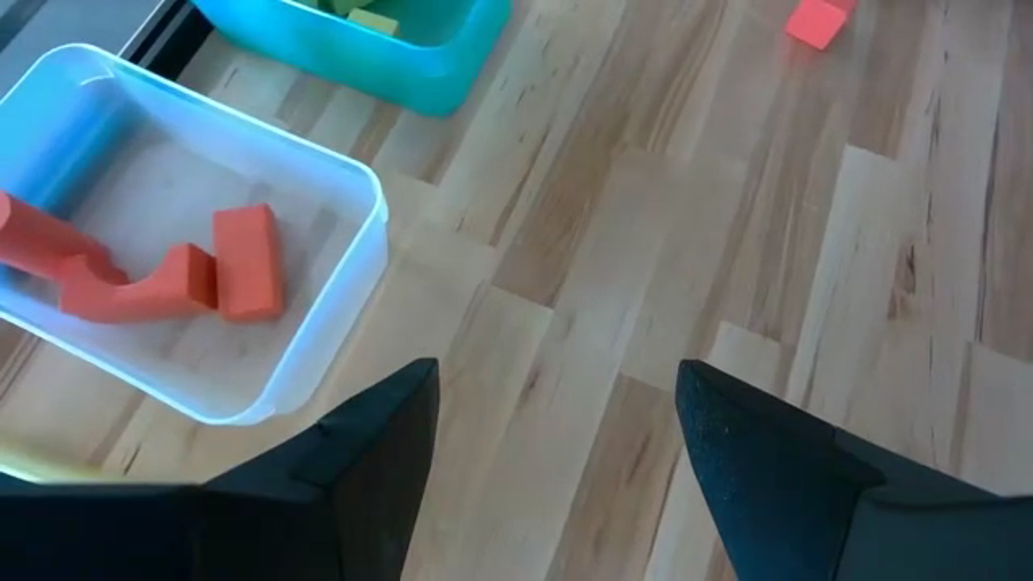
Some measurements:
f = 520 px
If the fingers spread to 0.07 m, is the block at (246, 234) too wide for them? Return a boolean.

False

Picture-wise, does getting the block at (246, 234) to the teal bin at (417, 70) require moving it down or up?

Up.

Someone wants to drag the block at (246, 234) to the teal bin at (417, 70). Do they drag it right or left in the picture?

Right.

